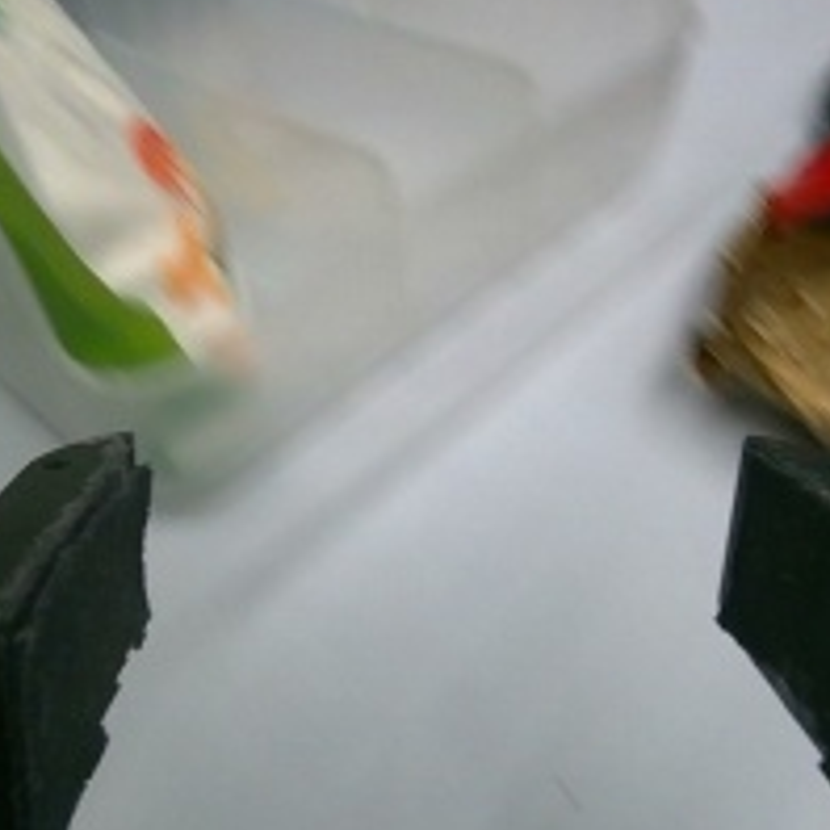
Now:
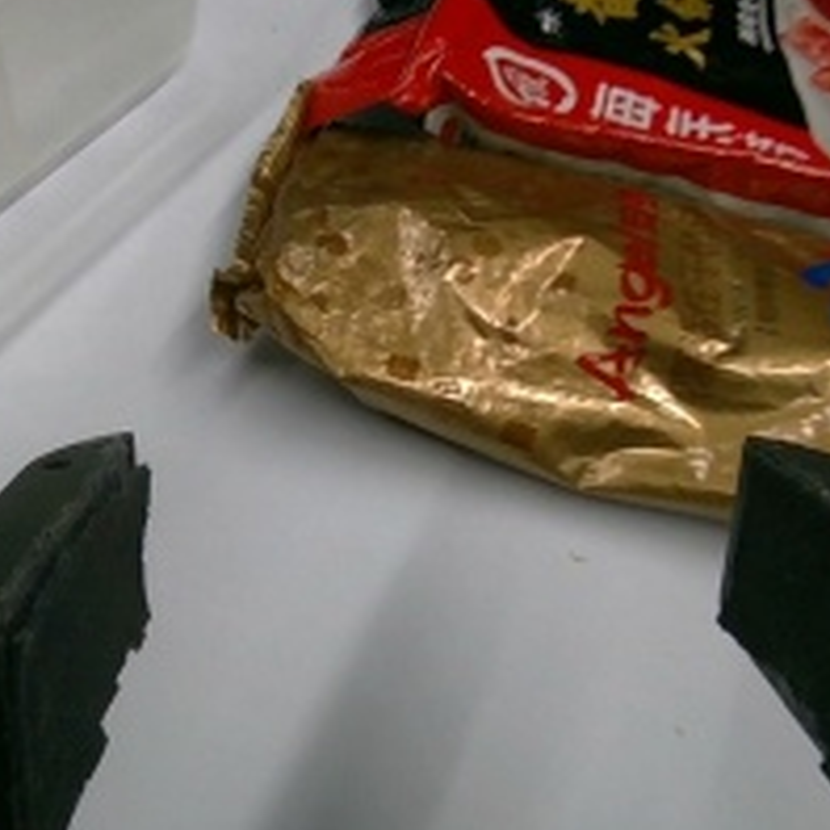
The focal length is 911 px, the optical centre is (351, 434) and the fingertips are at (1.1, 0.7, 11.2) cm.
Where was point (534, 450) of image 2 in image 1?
out of view
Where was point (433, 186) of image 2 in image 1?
out of view
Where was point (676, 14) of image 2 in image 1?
out of view
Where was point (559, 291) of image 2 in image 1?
out of view
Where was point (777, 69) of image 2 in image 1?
out of view
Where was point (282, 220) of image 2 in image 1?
[751, 287]
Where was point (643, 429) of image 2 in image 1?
out of view
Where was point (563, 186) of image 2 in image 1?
out of view
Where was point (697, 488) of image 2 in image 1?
out of view
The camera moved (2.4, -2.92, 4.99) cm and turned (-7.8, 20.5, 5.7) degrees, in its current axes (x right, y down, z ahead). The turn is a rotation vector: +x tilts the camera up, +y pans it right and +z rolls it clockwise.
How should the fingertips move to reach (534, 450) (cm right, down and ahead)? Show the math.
In image 1: out of view, so can't triangulate
Depth by eye ~ 17.7 cm
Right of the camera = (x - centre x) * depth / focal length = (534 - 351) * 17.7 / 911 = 3.6 cm
Down from the camera = (y - centre y) * depth / focal length = (450 - 434) * 17.7 / 911 = 0.3 cm
From the fingertips = (right, down, depth) - fingertips = (3.6, 0.3, 17.7) - (1.1, 0.7, 11.2) = (2.5, -0.4, 6.5) cm
If I closed now, would that point be between the fingertips? no
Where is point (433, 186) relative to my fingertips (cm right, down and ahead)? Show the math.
In image 1: out of view, so can't triangulate
Depth by eye ~ 19.6 cm
Right of the camera = (x - centre x) * depth / focal length = (433 - 351) * 19.6 / 911 = 1.8 cm
Down from the camera = (y - centre y) * depth / focal length = (186 - 434) * 19.6 / 911 = -5.3 cm
From the fingertips = (right, down, depth) - fingertips = (1.8, -5.3, 19.6) - (1.1, 0.7, 11.2) = (0.7, -6.0, 8.4) cm
If I closed now, would that point be between the fingertips? no
